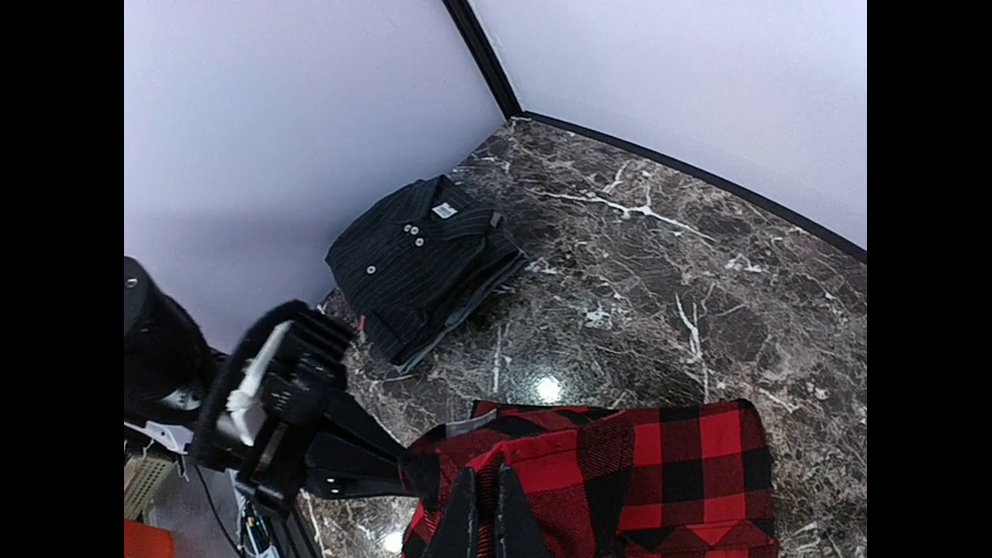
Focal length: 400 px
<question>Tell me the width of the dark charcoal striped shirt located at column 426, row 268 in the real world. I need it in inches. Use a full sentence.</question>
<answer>Side to side, the width of the dark charcoal striped shirt located at column 426, row 268 is about 8.7 in.</answer>
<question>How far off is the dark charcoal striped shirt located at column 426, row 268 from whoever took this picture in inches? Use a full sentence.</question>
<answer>The dark charcoal striped shirt located at column 426, row 268 sits 20.2 in from the camera.</answer>
